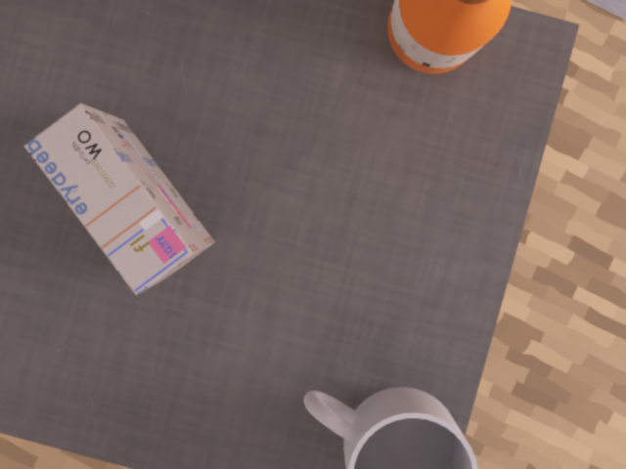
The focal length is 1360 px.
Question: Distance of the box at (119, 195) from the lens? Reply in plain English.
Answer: It's roughly 71.7 cm from the lens.

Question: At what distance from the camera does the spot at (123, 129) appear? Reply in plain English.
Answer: Close to 83.7 cm.

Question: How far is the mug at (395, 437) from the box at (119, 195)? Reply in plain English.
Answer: About 27.4 cm apart.

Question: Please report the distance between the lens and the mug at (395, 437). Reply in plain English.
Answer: About 88.4 cm from the camera.

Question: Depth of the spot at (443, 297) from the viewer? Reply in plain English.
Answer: About 88.6 cm from the camera.

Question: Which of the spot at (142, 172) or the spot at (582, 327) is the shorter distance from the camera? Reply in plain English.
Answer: The nearer one is the spot at (142, 172).

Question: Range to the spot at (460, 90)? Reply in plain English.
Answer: It's roughly 88.1 cm from the lens.

